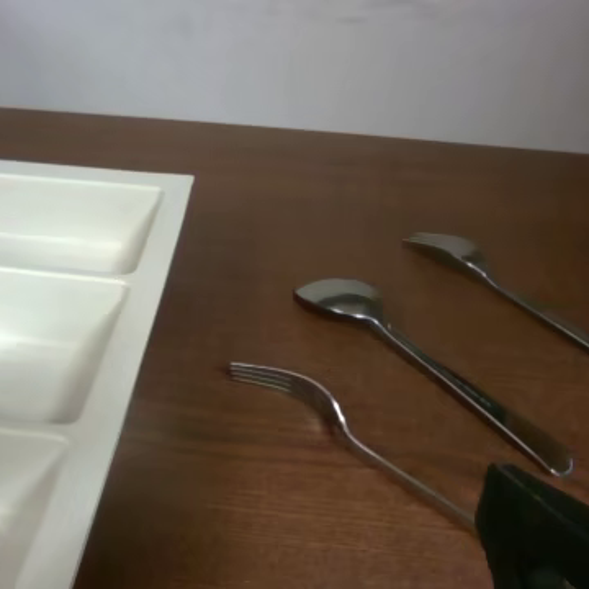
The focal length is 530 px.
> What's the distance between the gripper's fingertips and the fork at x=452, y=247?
The fingertips are 0.361 m from the fork at x=452, y=247.
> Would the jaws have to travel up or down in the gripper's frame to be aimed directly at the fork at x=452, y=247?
In the gripper's frame, pointing straight at the fork at x=452, y=247 requires the gripper to move down.
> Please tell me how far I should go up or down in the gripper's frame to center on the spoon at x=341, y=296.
The TCP, moving up or down in gripper coordinates to center on the spoon at x=341, y=296, needs to go 0.079 m down.
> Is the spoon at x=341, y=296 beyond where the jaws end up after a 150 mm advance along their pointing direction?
Yes.
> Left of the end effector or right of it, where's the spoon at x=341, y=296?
For the spoon at x=341, y=296, it's right.
